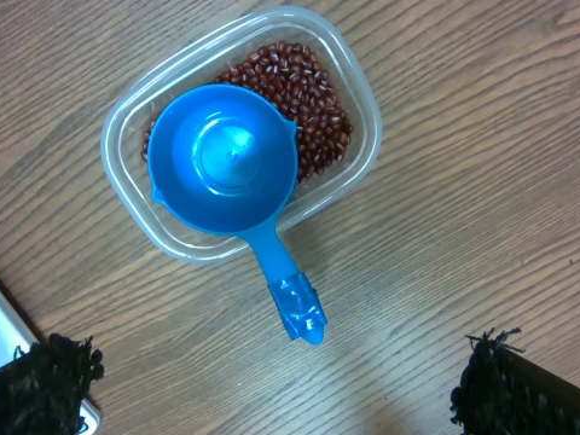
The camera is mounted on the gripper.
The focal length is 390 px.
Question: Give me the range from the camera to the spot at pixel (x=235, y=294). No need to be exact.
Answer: ~0.33 meters

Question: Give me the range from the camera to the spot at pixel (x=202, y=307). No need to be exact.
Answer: ~0.33 meters

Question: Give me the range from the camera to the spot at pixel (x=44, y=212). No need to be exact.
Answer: ~0.30 meters

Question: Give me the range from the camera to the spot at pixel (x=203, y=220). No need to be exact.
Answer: ~0.24 meters

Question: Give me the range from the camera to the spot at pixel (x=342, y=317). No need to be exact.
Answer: ~0.34 meters

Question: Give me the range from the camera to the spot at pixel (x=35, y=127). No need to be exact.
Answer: ~0.29 meters

